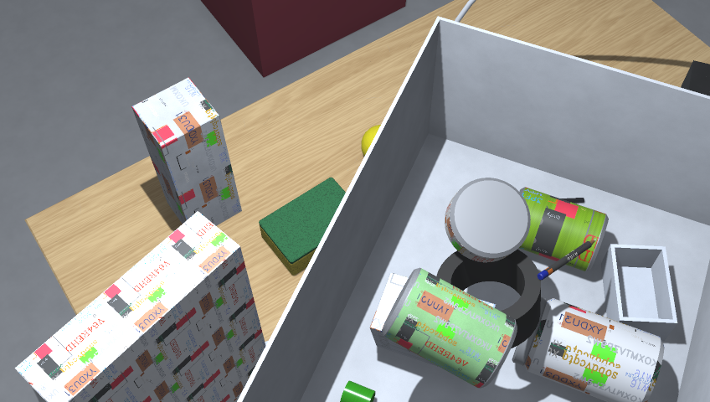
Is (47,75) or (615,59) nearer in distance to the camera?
(615,59)

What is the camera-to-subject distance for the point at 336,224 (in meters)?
0.837

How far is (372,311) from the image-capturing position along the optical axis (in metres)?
1.012

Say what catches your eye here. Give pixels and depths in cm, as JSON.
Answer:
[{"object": "jar", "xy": [592, 353], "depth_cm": 89.1}, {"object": "can", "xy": [563, 229], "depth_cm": 99.0}]

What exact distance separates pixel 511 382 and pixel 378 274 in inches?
8.07

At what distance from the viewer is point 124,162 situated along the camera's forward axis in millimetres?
2073

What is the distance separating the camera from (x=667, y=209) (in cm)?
107.9

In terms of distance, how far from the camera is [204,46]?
89.74 inches

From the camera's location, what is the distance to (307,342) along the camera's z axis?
2.917ft

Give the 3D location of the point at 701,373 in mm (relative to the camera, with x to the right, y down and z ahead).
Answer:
(363, 181, 879)

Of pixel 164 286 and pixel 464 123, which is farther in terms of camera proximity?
pixel 464 123

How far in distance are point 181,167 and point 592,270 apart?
0.514 m

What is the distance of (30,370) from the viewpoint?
2.126 feet

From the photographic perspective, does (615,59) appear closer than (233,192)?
No

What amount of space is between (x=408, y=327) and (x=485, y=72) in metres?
0.382

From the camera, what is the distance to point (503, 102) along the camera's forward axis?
1044 mm

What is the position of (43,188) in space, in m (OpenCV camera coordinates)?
(-0.756, -0.031, 2.034)

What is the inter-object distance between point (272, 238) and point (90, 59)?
1436 millimetres
